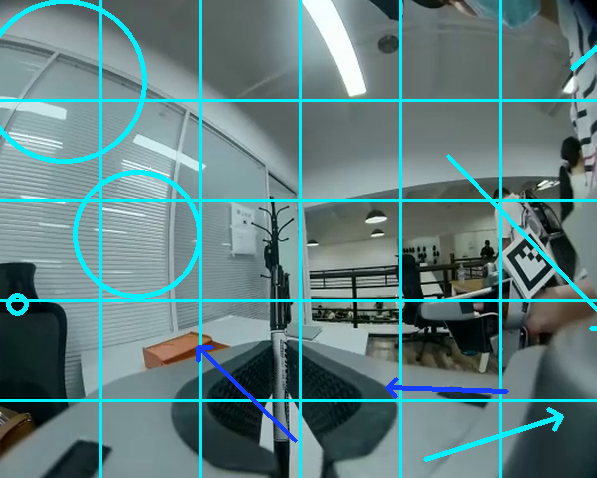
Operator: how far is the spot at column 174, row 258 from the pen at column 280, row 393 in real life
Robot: 3.7 feet
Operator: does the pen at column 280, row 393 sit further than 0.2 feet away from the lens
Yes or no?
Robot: Yes
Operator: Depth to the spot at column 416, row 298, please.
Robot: 6.1 feet
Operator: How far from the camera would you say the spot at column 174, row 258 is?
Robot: 3.0 feet
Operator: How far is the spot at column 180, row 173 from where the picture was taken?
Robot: 3.3 feet
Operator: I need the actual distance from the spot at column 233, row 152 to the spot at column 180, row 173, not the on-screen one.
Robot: 2.3 feet
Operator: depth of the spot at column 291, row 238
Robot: 8.2 feet
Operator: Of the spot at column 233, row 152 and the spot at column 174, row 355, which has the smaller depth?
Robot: The spot at column 174, row 355
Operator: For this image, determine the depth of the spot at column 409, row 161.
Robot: 7.8 feet
